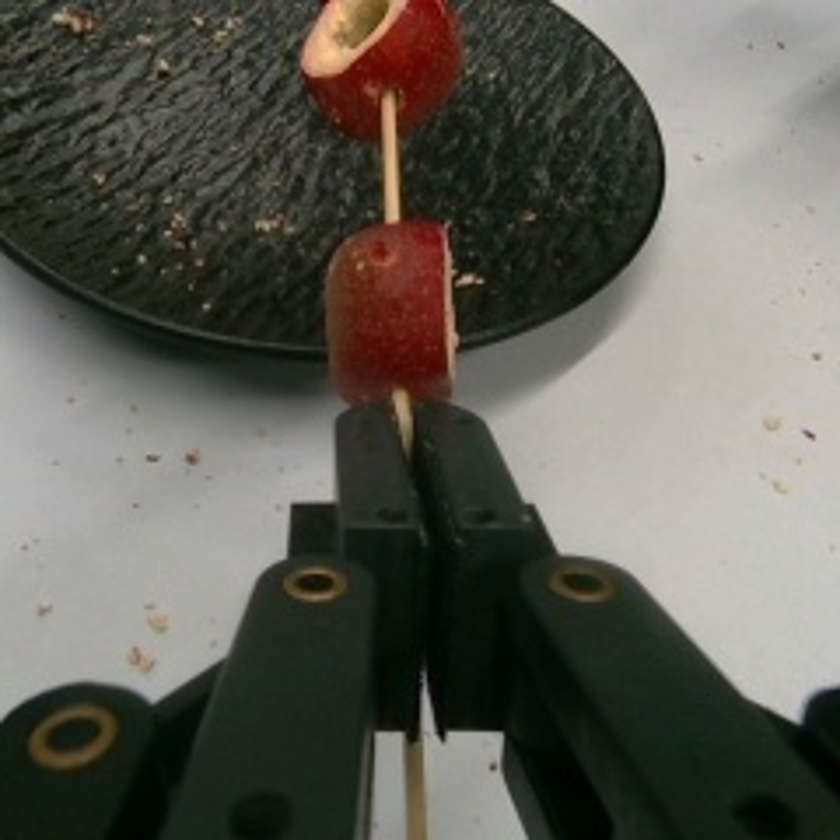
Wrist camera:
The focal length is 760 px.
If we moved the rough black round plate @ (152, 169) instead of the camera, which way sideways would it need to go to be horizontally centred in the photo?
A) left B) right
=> B
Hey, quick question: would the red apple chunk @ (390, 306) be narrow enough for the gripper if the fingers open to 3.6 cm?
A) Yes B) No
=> A
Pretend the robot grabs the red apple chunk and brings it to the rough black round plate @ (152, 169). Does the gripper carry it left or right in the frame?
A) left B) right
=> A
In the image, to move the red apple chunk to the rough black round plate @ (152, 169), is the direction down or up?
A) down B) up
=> B
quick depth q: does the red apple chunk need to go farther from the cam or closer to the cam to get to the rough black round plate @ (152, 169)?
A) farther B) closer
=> A
